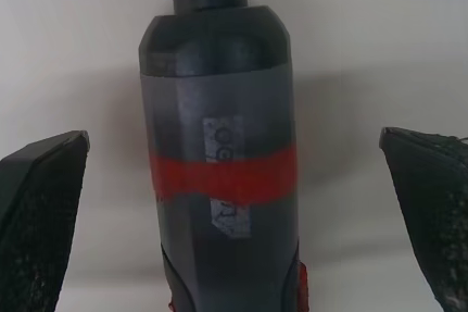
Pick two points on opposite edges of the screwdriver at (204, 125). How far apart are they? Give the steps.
Actual span ≈ 3.4 cm
Edge pixels: (147, 129), (292, 119)
Apparent span = √((292 − 147)² + (129 − 119)²) = 145 px
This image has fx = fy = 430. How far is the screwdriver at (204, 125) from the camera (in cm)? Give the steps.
Depth = focal length × actual span ÷ apparent span = 430 × 3.4 ÷ 145 = 10.1 cm
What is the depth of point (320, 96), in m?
0.117
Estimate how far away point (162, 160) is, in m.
0.098
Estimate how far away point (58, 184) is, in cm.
8.4
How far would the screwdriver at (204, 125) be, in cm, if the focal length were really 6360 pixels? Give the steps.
Depth = focal length × actual span ÷ apparent span = 6360 × 3.4 ÷ 145 = 149.1 cm
